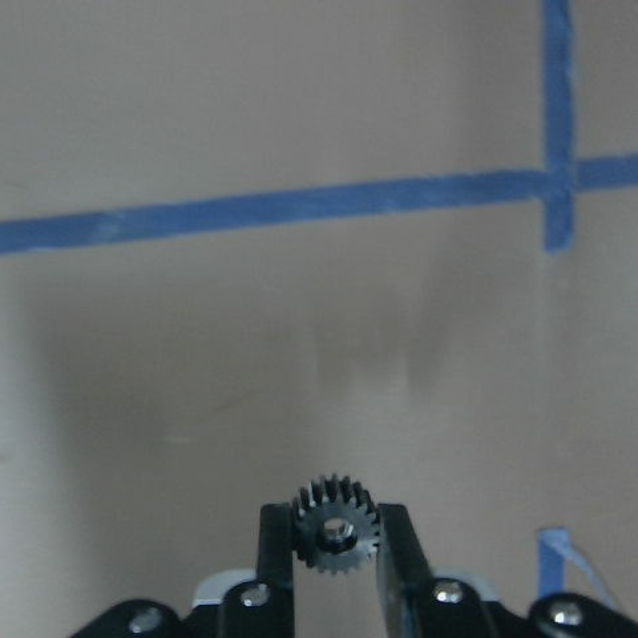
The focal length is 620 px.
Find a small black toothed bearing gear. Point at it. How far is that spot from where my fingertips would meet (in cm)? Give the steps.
Where the fingertips would meet: at (333, 542), depth ≈ 16.0 cm
Small black toothed bearing gear: at (336, 517), depth ≈ 14.7 cm
Forward = object depth - fingertip depth = 14.7 - 16.0 = -1.3 cm
Right of the fingertips ≈ 0.0 cm
Down from the fingertips ≈ -1.1 cm
Distance = √(forward² + right² + down²) = √((-1.3)² + 0.0² + (-1.1)²) = 1.7 cm
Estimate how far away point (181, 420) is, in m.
0.21
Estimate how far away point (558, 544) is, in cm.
22.7
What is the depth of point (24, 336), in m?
0.20
